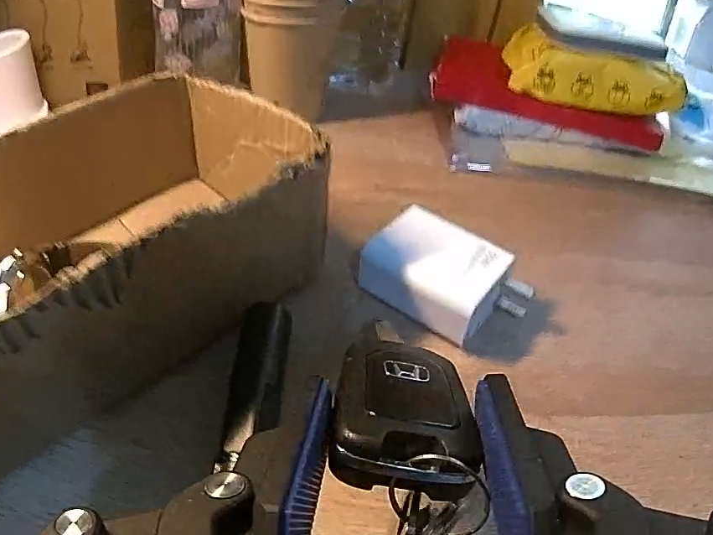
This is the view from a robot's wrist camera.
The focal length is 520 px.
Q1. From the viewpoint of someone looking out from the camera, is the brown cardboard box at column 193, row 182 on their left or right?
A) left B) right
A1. A) left

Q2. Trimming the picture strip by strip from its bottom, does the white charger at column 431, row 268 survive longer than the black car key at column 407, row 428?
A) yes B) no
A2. A) yes

